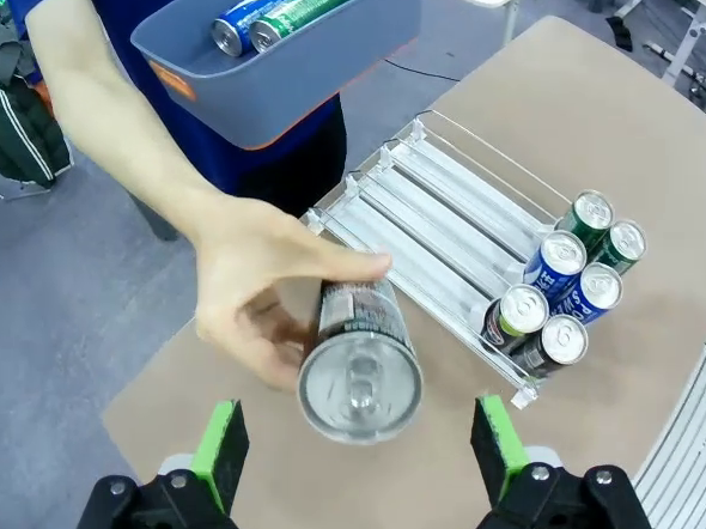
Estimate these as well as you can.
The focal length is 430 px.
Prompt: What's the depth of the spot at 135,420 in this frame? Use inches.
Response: 20.5in

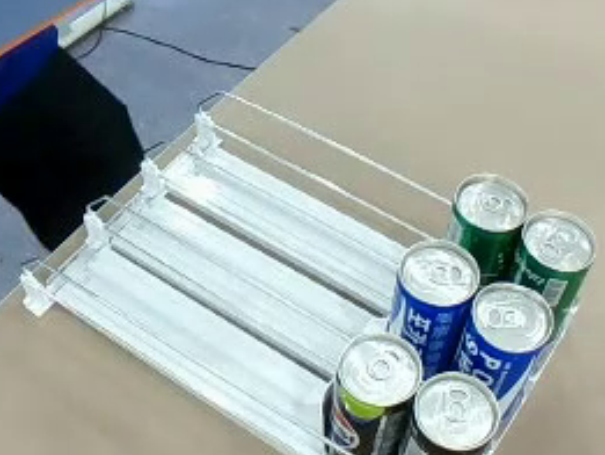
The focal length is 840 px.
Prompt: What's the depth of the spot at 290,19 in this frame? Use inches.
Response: 94.6in

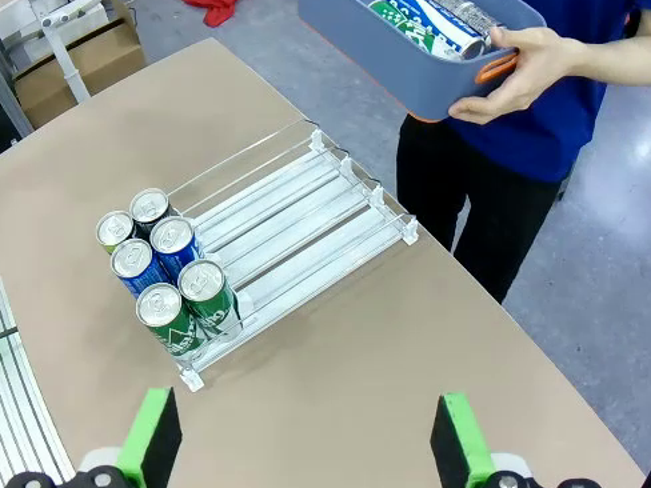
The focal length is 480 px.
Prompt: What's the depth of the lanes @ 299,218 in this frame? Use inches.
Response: 27.8in

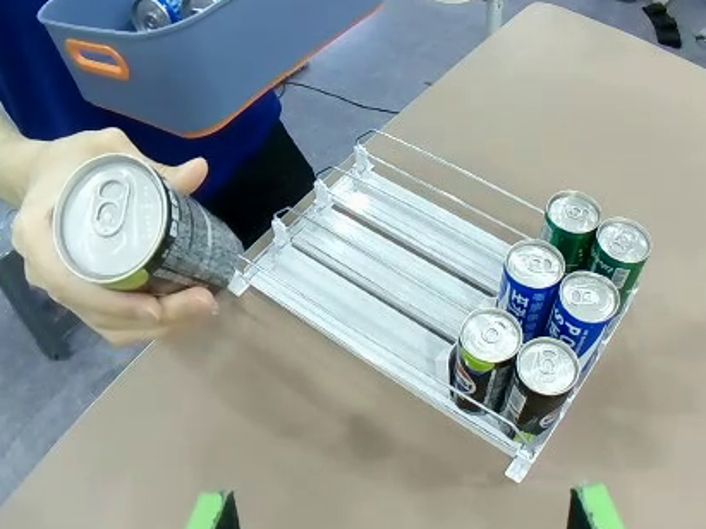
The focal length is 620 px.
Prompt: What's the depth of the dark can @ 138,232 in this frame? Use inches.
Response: 11.4in

